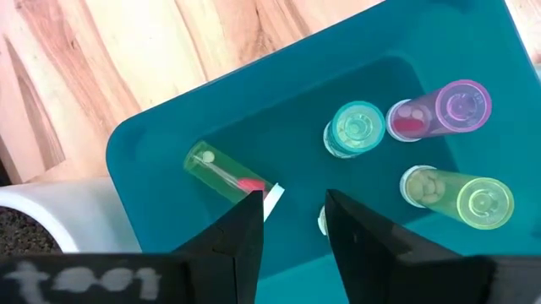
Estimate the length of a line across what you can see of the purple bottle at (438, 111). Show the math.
Real size ≈ 1.9 cm
Edges: (435, 91), (442, 134)
Size in the image = √((442 - 435)² + (134 - 91)²) = 44 px
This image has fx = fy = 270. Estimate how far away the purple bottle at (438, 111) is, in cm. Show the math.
Depth = focal length × real size / size in the image = 270 × 1.9 / 44 = 11.7 cm
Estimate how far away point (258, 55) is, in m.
0.184
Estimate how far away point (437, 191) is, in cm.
13.7
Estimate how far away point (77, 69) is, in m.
0.197
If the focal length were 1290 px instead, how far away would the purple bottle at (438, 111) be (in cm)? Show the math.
Depth = focal length × real size / size in the image = 1290 × 1.9 / 44 = 55.7 cm
